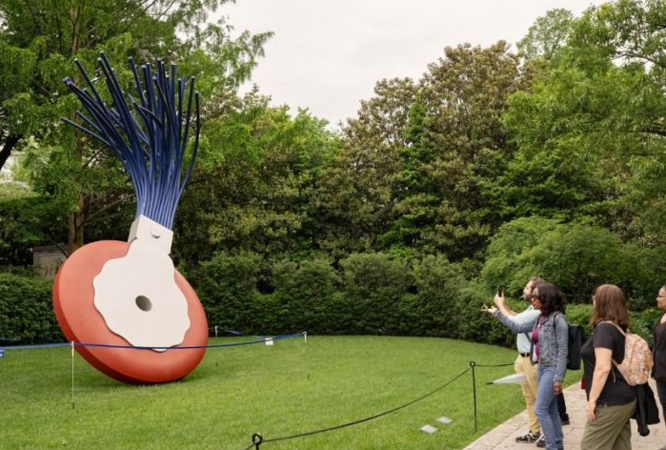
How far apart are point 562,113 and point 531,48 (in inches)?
787

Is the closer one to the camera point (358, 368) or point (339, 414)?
point (339, 414)

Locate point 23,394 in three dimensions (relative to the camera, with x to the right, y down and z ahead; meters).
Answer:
(-4.81, 2.65, 9.38)

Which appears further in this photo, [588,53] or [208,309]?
[208,309]

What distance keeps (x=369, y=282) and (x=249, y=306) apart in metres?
4.25

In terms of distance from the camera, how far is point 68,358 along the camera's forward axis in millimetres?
13649

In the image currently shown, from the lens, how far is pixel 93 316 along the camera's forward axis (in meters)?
9.84

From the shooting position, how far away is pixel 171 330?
35.3 ft

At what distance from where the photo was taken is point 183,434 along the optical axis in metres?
6.79

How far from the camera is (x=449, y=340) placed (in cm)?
1745

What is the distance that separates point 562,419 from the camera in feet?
22.0

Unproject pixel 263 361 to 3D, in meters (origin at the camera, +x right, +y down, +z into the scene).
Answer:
(-1.56, 3.11, 13.27)

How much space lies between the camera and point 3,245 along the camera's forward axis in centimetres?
2256

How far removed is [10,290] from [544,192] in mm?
17586

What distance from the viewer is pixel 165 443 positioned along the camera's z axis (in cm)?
640

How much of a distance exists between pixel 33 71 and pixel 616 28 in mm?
15036

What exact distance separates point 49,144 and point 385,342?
12.4m

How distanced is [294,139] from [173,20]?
6884 mm

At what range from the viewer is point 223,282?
2048cm

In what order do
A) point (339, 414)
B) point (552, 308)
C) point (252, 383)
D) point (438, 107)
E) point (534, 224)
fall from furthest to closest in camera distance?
point (438, 107), point (534, 224), point (252, 383), point (339, 414), point (552, 308)

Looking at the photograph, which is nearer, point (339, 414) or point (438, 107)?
point (339, 414)

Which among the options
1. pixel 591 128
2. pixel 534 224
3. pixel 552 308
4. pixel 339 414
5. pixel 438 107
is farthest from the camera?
pixel 438 107

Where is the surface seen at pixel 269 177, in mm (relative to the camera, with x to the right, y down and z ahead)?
(-2601, -1938, 24419)
